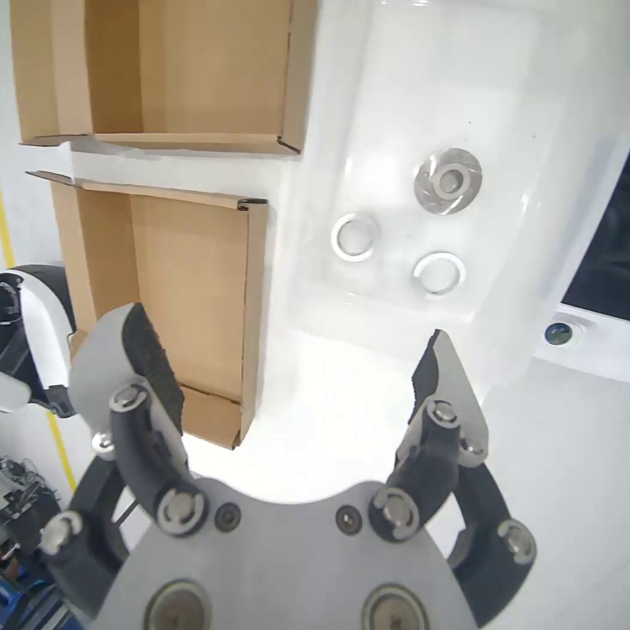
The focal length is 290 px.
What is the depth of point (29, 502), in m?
2.532
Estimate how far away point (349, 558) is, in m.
0.052
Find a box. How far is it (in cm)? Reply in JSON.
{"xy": [208, 75], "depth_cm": 29.0}
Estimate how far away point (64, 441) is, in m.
2.168
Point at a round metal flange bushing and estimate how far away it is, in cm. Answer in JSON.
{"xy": [449, 180], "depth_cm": 24.3}
